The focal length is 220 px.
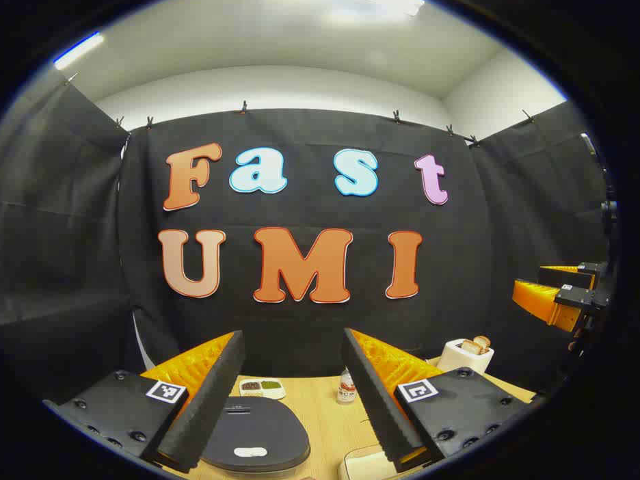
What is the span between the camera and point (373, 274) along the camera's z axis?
765mm

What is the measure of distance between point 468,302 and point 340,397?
57.2 centimetres

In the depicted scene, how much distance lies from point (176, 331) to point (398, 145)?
4.491 ft

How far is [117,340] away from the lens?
551 millimetres

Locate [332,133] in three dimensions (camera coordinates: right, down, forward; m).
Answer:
(0.071, -0.529, 0.860)

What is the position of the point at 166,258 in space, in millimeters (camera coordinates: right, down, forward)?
(-636, 87, 746)

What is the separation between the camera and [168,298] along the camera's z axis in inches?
29.94

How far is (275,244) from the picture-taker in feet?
2.529

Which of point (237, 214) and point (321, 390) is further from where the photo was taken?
point (237, 214)

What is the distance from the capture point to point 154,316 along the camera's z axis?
74.2 centimetres

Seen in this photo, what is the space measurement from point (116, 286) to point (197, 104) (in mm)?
1174

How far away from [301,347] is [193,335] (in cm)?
46.9

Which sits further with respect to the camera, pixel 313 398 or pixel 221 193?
pixel 221 193

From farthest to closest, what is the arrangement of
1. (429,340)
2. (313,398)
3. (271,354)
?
1. (271,354)
2. (429,340)
3. (313,398)

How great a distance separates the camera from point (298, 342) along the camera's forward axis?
0.761 meters

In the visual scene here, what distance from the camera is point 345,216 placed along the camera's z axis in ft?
2.654

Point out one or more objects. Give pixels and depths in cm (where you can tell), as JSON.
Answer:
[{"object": "small two-part dish", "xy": [262, 388], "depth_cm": 58.7}, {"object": "table", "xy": [323, 418]}, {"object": "toaster", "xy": [465, 355]}, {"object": "rice cooker", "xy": [254, 437]}, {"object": "small bottle", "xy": [347, 388], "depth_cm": 47.4}]

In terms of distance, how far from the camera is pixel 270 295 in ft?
2.491
